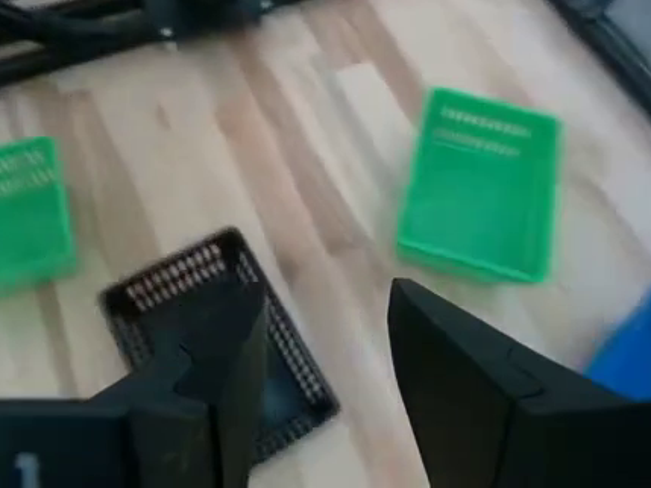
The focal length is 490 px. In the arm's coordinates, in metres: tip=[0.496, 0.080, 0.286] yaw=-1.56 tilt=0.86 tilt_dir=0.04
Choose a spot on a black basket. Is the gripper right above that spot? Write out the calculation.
Black basket: at (184, 299)
Spot straight below the gripper: (306, 427)
Error right in the picture ~ -0.098 m
Error up in the picture ~ 0.099 m
Picture right, in the arm's axes = (cos(yaw), sin(yaw)) = (cos(-1.56), sin(-1.56)) = (0.011, -1.000)
Picture up, in the arm's axes = (-sin(yaw), cos(yaw)) = (1.000, 0.011)
Move = error right * picture right + error up * picture up = -0.098 * (0.011, -1.000) + 0.099 * (1.000, 0.011) = (0.098, 0.099) m
New position = tip + move = (0.496, 0.080) + (0.098, 0.099) = (0.594, 0.179) m
Length of the move = sqrt(0.098**2 + 0.099**2) = 0.139 m
Lined up (within 0.02 m)? 0.139 >= 0.02, so no
